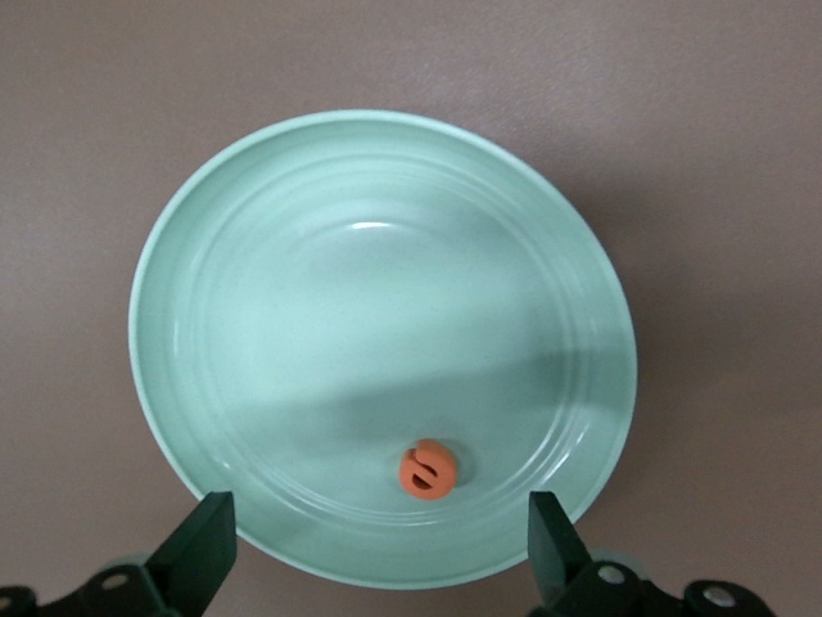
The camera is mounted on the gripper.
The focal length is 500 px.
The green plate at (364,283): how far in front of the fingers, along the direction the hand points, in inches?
1.7 inches from the fingertips.
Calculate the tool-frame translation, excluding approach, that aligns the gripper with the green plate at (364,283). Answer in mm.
Aligning the claw with the green plate at (364,283) in the gripper's frame takes 10 millimetres left and 71 millimetres up.
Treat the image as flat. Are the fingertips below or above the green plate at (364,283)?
In the image, the fingertips are below the green plate at (364,283).
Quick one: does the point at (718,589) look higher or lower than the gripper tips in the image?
The point at (718,589) is lower in the image.
